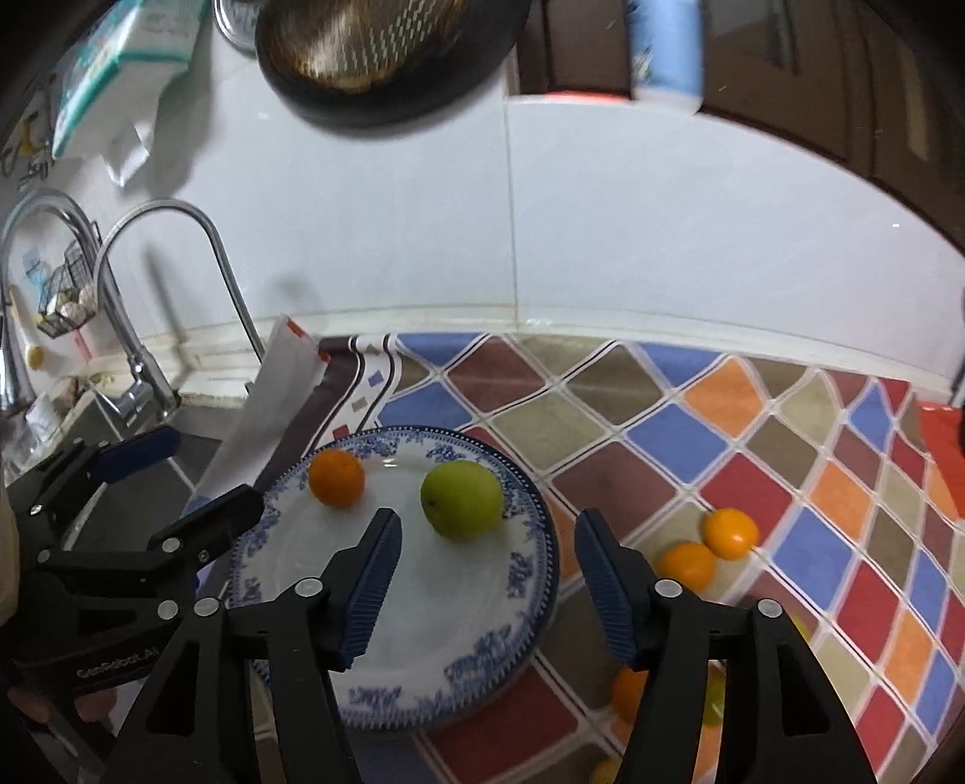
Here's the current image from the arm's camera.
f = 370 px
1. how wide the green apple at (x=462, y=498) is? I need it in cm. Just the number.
4.7
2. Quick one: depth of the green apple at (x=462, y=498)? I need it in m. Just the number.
0.199
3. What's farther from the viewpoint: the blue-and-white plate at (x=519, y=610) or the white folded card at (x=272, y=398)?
white folded card
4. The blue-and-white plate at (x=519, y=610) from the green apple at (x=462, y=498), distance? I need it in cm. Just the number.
6.9
